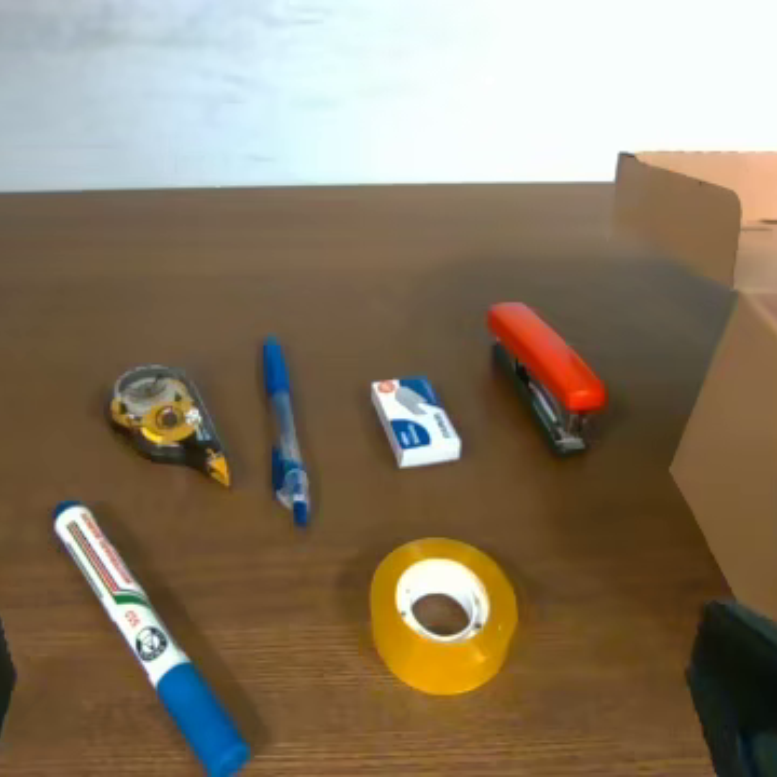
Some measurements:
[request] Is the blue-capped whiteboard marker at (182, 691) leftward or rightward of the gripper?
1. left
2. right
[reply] 1
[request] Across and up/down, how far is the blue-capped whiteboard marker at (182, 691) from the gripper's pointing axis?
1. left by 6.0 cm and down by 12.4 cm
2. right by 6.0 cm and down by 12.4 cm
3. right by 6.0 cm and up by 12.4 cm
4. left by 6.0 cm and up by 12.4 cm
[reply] 1
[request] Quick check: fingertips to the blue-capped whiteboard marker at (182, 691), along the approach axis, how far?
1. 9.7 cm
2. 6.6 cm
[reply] 1
